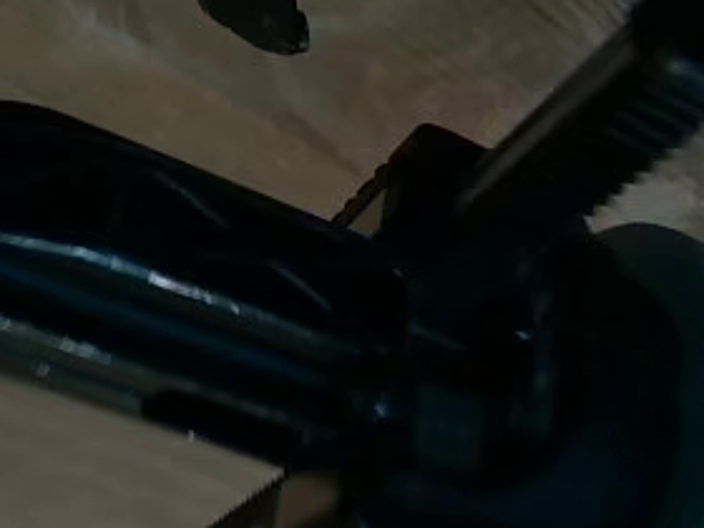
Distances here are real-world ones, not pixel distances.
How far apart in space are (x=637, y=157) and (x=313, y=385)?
1.52 inches

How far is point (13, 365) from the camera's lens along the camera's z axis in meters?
0.10

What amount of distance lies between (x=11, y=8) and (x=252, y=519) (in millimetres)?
129

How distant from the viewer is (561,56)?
209 millimetres

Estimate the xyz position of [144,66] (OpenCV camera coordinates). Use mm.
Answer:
(-45, -43, 219)

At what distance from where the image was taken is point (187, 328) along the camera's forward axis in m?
0.10

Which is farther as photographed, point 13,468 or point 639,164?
point 13,468

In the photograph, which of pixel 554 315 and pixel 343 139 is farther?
pixel 343 139

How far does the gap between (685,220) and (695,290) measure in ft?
0.44

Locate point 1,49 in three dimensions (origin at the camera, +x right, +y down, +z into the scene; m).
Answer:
(-0.075, -0.047, 0.218)

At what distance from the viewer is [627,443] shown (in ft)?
0.37

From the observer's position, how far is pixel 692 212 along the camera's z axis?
0.813 ft

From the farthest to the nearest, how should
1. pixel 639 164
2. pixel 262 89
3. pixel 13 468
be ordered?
pixel 13 468, pixel 262 89, pixel 639 164

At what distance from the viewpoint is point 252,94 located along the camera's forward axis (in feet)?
0.73

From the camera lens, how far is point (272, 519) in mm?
120

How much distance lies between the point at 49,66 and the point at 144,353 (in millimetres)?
141

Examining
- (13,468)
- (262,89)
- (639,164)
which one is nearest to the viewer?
(639,164)

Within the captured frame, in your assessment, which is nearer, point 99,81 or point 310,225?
point 310,225

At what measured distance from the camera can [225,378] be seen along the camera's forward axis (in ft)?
0.32

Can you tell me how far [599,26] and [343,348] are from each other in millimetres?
126

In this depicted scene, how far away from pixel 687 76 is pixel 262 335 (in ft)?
0.15

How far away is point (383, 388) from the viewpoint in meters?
0.10

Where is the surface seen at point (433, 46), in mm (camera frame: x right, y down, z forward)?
(18, -46, 209)
